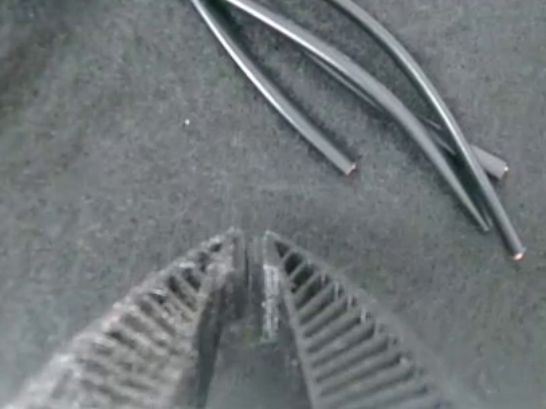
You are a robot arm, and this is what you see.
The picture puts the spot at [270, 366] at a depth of 0.130 metres.
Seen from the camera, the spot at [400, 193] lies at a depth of 0.137 metres.
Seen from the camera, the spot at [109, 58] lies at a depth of 0.133 metres.
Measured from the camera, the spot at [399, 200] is 0.137 metres away.
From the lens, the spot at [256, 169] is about 0.135 metres away.
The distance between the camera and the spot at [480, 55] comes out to 0.139 metres.
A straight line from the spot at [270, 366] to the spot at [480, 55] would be 0.085 metres long.
